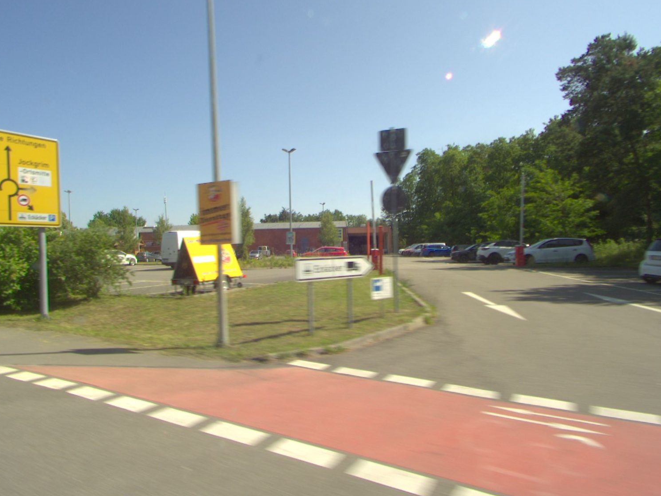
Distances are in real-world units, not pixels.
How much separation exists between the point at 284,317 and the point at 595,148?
23360mm

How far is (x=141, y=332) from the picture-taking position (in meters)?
8.92

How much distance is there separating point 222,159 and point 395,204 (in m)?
4.08

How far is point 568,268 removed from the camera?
22.2m

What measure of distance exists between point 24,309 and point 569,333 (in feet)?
46.2

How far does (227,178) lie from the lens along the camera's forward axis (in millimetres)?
7056

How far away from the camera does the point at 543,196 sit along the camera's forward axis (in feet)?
101

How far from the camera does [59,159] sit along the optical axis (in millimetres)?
10983

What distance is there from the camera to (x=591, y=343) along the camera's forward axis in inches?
286

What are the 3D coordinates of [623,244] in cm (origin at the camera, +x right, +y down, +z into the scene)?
(1909, -17, 2999)

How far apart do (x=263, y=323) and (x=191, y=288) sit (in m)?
4.41

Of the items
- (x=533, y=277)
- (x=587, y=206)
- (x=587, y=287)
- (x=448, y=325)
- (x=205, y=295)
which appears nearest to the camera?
(x=448, y=325)

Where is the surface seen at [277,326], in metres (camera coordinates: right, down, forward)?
(-1.07, 1.50, 8.51)

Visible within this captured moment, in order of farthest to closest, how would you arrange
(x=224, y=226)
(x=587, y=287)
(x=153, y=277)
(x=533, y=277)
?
(x=153, y=277), (x=533, y=277), (x=587, y=287), (x=224, y=226)

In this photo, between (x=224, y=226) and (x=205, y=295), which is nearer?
(x=224, y=226)

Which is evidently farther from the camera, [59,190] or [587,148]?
[587,148]

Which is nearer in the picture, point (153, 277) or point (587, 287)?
point (587, 287)

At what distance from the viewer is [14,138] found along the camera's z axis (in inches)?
398

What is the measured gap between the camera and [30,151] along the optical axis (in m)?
10.4

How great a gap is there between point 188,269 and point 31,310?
4743 millimetres

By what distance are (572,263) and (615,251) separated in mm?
7475

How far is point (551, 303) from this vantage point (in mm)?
11426

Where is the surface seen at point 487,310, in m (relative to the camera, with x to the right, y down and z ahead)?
(3.67, 1.41, 10.50)
